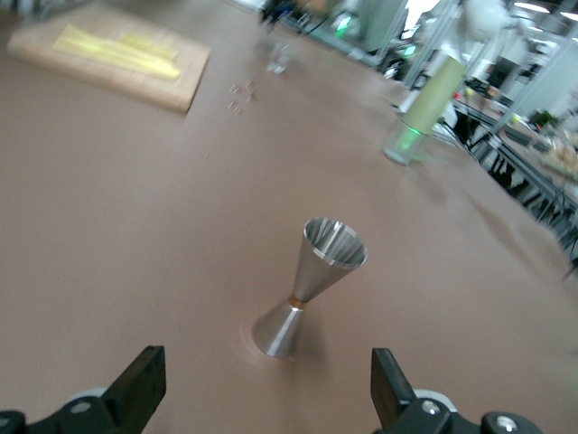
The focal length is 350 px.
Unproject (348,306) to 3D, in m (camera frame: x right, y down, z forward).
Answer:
(0.059, 0.089, 0.367)

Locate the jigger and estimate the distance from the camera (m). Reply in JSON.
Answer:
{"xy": [308, 285], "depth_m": 0.252}

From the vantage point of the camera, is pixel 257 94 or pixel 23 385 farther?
pixel 257 94

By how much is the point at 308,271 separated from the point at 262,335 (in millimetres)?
89

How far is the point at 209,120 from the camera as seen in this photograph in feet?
1.843

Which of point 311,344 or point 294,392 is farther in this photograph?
point 311,344

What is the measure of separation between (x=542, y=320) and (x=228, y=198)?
49.4 cm

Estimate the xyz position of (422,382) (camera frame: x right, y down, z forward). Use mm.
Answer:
(123, 152, 329)

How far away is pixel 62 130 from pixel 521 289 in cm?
69.1

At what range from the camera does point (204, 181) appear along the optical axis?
430mm

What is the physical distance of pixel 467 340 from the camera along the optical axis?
40.7 cm

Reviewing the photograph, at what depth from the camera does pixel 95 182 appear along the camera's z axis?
350mm

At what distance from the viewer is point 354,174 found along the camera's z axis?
0.642 metres

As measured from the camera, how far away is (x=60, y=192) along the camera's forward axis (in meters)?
0.321

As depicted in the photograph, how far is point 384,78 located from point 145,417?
1.885 metres

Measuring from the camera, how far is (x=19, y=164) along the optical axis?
1.070 ft

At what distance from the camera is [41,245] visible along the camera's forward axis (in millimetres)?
272

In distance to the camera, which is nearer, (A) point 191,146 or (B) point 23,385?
(B) point 23,385
